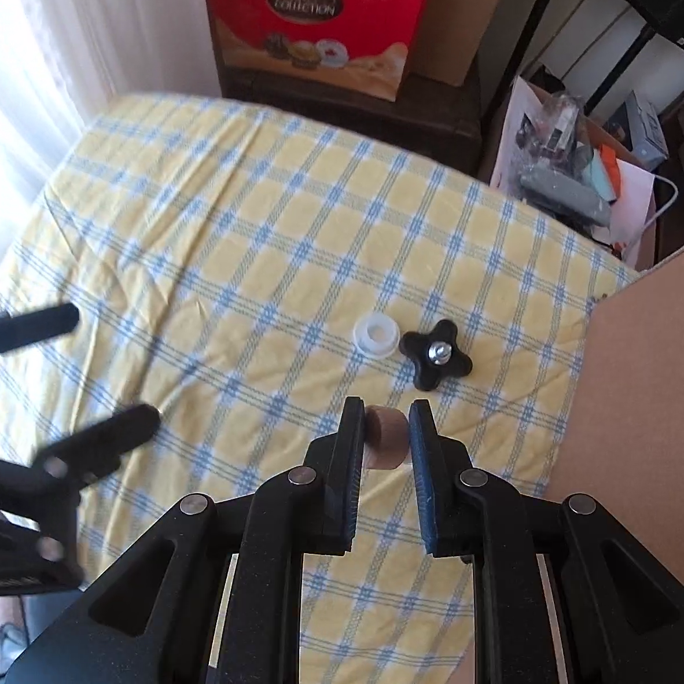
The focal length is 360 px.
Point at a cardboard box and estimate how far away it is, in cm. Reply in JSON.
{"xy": [655, 372], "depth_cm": 14.3}
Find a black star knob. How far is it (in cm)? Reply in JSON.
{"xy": [436, 355], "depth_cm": 19.5}
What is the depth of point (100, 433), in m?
0.084
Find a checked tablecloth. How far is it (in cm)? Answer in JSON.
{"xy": [256, 256], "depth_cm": 21.0}
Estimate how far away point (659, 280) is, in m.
0.164
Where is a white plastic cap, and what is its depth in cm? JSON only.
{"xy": [375, 335], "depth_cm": 20.3}
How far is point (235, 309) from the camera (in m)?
0.199
